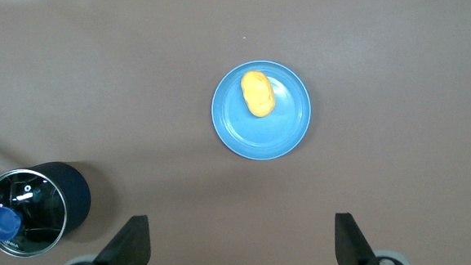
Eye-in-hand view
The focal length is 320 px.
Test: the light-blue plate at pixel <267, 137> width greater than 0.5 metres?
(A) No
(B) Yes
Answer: A
